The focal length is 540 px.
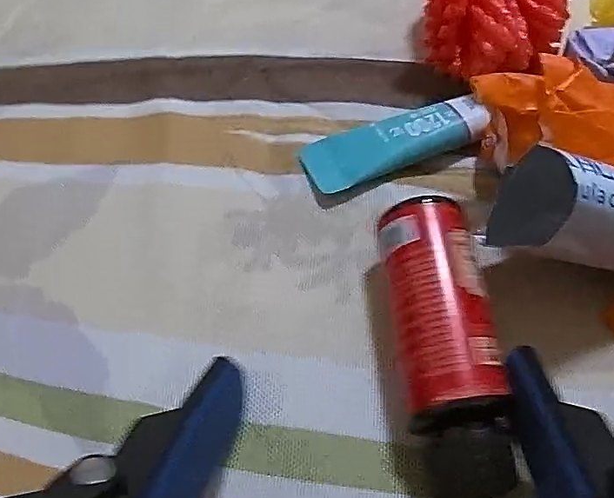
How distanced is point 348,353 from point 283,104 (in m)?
0.093

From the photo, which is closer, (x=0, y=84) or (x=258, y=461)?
(x=258, y=461)

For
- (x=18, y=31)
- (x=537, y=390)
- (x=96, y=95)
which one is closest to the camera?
(x=537, y=390)

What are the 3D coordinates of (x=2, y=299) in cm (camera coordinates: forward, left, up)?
(14.2, 9.2, -1.6)

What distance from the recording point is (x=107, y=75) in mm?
198

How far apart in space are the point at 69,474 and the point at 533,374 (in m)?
0.089

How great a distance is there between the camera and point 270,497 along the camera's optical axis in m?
0.109

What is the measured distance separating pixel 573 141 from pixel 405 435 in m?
0.082

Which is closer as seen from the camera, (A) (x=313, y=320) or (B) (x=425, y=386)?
(B) (x=425, y=386)

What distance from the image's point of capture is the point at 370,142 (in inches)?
6.17

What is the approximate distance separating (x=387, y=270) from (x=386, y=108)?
7.4cm

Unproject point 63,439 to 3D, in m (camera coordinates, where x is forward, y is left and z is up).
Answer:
(0.118, 0.062, -0.047)

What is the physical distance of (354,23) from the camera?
206 mm

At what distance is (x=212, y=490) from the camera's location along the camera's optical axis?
4.34 inches

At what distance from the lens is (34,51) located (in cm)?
21.7

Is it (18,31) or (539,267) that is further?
(18,31)

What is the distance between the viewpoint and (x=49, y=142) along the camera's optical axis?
0.179 meters

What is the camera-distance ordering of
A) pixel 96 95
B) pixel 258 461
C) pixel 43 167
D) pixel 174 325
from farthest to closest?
1. pixel 96 95
2. pixel 43 167
3. pixel 174 325
4. pixel 258 461

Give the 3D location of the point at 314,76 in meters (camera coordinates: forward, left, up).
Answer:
(0.187, -0.002, 0.063)

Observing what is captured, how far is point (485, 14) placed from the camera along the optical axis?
0.154 meters

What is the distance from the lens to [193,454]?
92mm

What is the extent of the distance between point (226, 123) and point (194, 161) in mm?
19
